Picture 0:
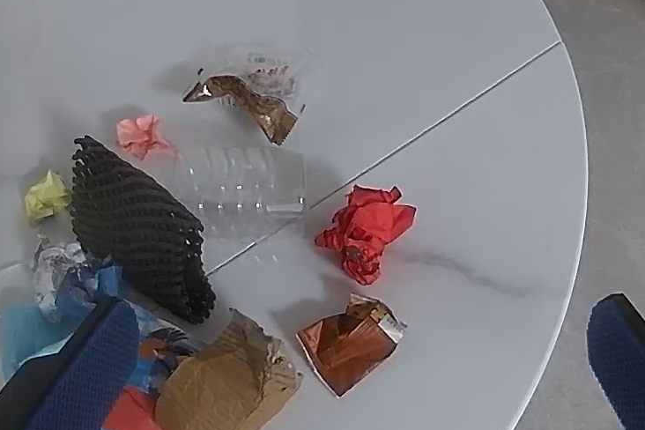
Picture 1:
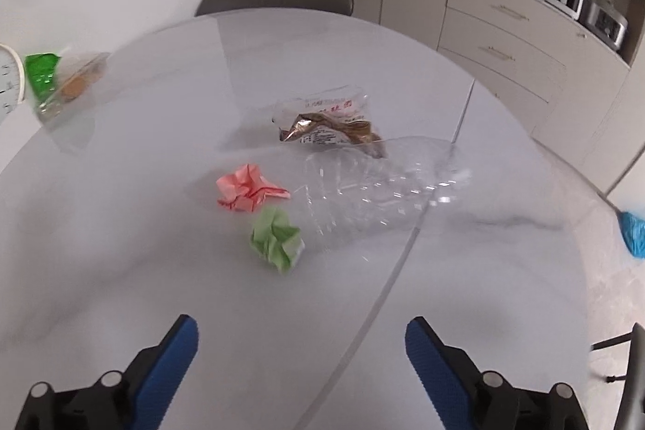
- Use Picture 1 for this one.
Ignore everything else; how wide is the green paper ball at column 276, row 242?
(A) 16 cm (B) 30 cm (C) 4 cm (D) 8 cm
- C
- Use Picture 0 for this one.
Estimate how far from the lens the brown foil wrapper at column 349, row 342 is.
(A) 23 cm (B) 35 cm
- B
